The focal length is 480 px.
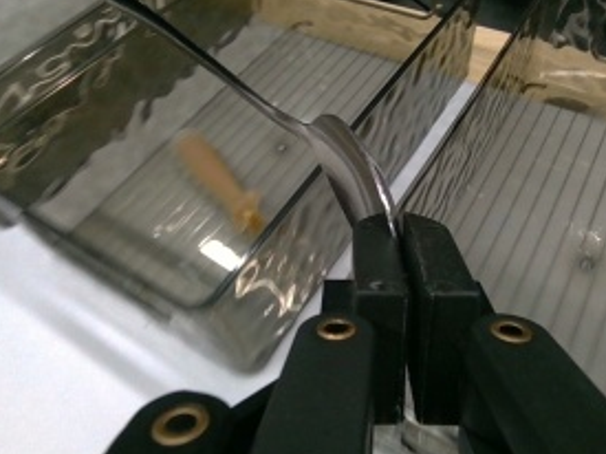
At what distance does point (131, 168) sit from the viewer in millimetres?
315

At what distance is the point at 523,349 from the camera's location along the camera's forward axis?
62 millimetres

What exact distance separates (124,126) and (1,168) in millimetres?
70

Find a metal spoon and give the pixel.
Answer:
[245,89]

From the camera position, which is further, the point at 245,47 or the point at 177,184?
the point at 245,47

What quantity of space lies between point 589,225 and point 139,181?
26.6 centimetres

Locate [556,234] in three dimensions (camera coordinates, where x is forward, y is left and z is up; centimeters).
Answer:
(24.4, -13.6, -0.4)

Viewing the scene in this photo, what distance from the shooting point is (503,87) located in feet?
0.842

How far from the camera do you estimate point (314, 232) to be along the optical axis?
0.213m

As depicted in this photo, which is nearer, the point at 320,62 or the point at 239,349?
the point at 239,349

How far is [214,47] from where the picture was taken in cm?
36.2

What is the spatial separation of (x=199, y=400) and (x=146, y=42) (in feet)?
0.967

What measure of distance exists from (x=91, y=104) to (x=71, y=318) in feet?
0.428

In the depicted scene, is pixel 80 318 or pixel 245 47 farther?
pixel 245 47

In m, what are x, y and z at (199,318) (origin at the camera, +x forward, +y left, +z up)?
(0.172, 0.035, -0.032)

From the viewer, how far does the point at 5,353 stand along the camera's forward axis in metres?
0.256

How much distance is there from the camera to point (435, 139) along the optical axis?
0.972 ft

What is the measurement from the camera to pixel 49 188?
309mm
